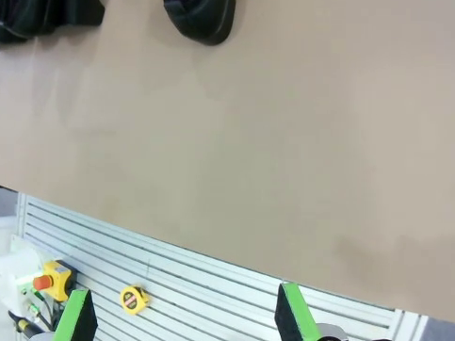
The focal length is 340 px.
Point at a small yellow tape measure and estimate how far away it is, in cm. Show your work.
Location: (135, 300)
Opposite edges: (126, 287), (141, 310)
Size in the image = √((141 − 126)² + (310 − 287)²) = 27 px
Real size ≈ 5.8 cm
Depth = focal length × real size ÷ size in the image = 340 × 5.8 ÷ 27 = 73.0 cm
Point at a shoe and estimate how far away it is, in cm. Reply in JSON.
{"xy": [200, 3], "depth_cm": 36.9}
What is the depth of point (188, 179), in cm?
47.8
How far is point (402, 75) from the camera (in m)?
0.316
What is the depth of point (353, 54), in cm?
34.6
